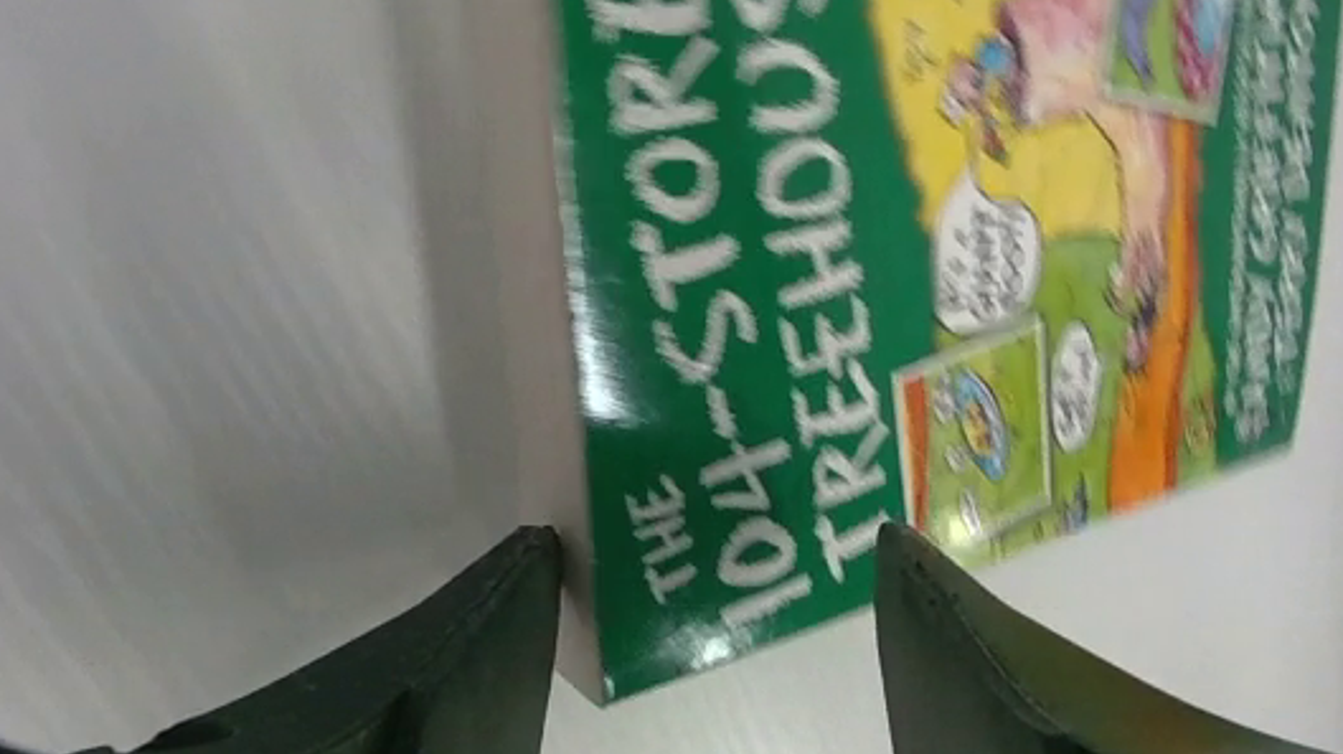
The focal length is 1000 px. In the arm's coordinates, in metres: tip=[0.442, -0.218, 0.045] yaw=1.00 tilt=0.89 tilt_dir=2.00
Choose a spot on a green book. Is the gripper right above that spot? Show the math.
Green book: at (945, 120)
Where the gripper would land: (710, 551)
Offset right in the image ≈ 0.045 m
Offset up in the image ≈ 0.066 m
Image right, in the arm's axes = (cos(yaw), sin(yaw)) = (cos(1.00), sin(1.00)) = (0.540, 0.841)
Image up, in the arm's axes = (-sin(yaw), cos(yaw)) = (-0.841, 0.540)
Move = offset right · image right + offset up · image up = 0.045 · (0.540, 0.841) + 0.066 · (-0.841, 0.540) = (-0.031, 0.073) m
New position = tip + move = (0.442, -0.218) + (-0.031, 0.073) = (0.411, -0.145) m
Length of the move = √((-0.031)² + 0.073²) = 0.079 m
Lined up (within 0.02 m)? 0.079 ≥ 0.02, so no
